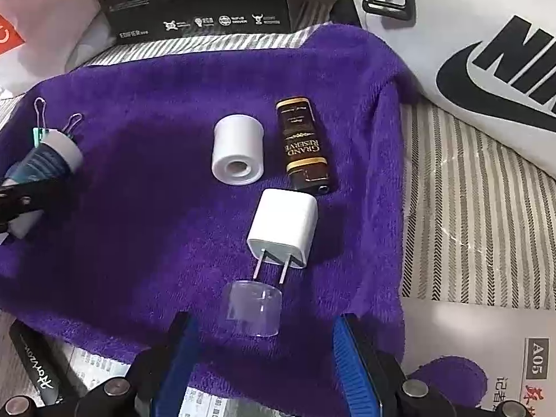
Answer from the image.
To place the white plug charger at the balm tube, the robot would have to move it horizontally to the left in the image.
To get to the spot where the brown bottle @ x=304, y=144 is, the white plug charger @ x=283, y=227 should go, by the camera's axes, 15 millimeters right, 50 millimeters up and 43 millimeters forward.
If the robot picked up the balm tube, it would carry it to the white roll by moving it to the right in the frame.
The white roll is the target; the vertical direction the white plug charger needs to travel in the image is up.
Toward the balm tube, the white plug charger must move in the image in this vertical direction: up.
